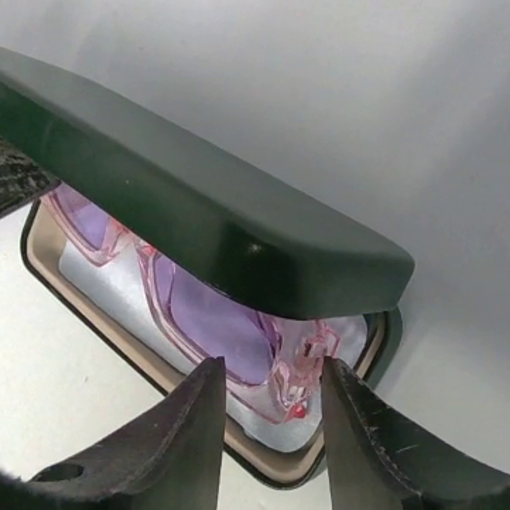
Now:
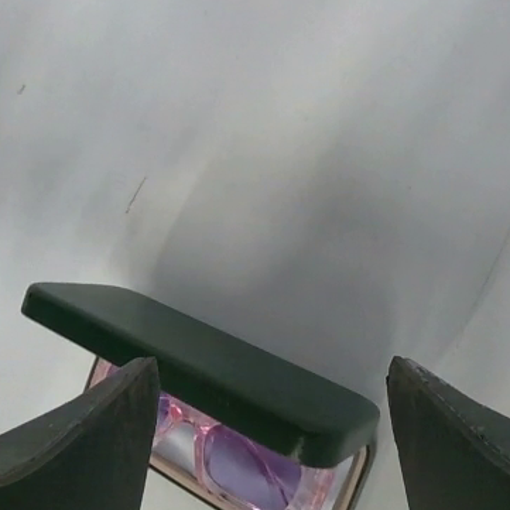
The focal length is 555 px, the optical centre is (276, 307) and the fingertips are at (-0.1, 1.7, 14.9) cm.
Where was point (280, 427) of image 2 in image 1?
[208, 224]
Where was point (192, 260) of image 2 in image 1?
[180, 43]
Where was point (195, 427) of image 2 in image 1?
[137, 252]
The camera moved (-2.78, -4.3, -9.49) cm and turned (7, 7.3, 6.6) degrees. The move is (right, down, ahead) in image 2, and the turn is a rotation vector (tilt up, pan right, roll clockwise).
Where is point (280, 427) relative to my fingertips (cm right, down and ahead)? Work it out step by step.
Same point in image 1: (208, 224)
Lens distortion: small
With the camera's turn undone = (208, 224) rotated by (-7, -7.3, -6.6) degrees = (130, 304)
Parallax in x = 130 - 280 = -150 px
Pixels from centre = 130 - 276 = -146 px
Depth = (focal length * move right - pixels from centre * move ahead) / parallax = (555 * (-2.78) - (-146) * (-9.49)) / (-150) = (-1542.9 - 1385.54) / (-150) = -2928.44 / (-150) = 19.5 cm
Right of the camera = (x - centre x) * depth / focal length = (280 - 276) * 19.5 / 555 = 0.1 cm
Down from the camera = (y - centre y) * depth / focal length = (427 - 307) * 19.5 / 555 = 4.2 cm
Offset = (right, down, depth) - fingertips = (0.1, 4.2, 19.5) - (-0.1, 1.7, 14.9) = (0.2, 2.5, 4.6) cm
Would the fingertips close on that exact spot? no
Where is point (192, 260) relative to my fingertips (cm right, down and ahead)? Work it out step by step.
Same point in image 1: (180, 43)
Lens distortion: small
With the camera's turn undone = (180, 43) rotated by (-7, -7.3, -6.6) degrees = (86, 131)
Parallax in y = 131 - 260 = -129 px
Pixels from centre = 131 - 307 = -176 px
Depth = (focal length * move down - pixels from centre * move ahead) / parallax = (555 * (-4.3) - (-176) * (-9.49)) / (-129) = (-2386.5 - 1670.24) / (-129) = -4056.74 / (-129) = 31.4 cm
Right of the camera = (x - centre x) * depth / focal length = (192 - 276) * 31.4 / 555 = -4.8 cm
Down from the camera = (y - centre y) * depth / focal length = (260 - 307) * 31.4 / 555 = -2.7 cm
Offset = (right, down, depth) - fingertips = (-4.8, -2.7, 31.4) - (-0.1, 1.7, 14.9) = (-4.7, -4.4, 16.5) cm
Would the fingertips close on that exact spot? no
